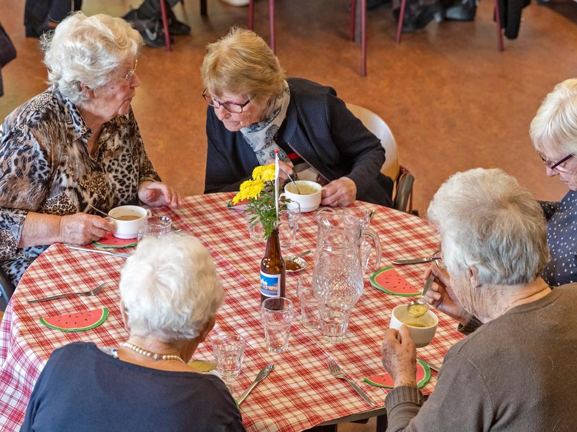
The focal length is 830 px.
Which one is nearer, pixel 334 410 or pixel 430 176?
pixel 334 410

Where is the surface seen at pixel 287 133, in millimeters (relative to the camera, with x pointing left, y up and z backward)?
(3, 332, -3345)

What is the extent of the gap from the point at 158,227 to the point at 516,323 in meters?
1.42

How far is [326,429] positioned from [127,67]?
1456mm

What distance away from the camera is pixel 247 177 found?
3475 millimetres

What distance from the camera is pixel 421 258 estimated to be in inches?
108

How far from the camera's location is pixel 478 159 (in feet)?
17.5

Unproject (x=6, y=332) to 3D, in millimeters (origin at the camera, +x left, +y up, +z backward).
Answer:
(830, -345, -2481)

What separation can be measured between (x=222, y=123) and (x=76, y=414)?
6.17 feet

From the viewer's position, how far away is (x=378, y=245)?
264 centimetres

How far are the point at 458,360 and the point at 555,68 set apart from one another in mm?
5283

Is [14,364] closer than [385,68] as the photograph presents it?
Yes

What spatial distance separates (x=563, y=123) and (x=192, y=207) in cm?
137

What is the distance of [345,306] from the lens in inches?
95.0

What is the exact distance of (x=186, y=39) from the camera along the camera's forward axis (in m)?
7.02

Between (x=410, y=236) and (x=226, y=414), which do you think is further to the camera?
(x=410, y=236)

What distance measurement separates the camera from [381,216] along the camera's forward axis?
120 inches

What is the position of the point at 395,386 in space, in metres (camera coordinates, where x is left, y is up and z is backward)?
(-0.26, -0.42, -2.06)

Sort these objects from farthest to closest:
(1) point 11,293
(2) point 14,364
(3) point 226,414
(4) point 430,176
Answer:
(4) point 430,176, (1) point 11,293, (2) point 14,364, (3) point 226,414

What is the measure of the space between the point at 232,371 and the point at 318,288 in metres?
0.42

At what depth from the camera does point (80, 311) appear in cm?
244

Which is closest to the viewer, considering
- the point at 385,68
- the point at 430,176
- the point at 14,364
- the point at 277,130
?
the point at 14,364

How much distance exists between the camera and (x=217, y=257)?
9.07ft
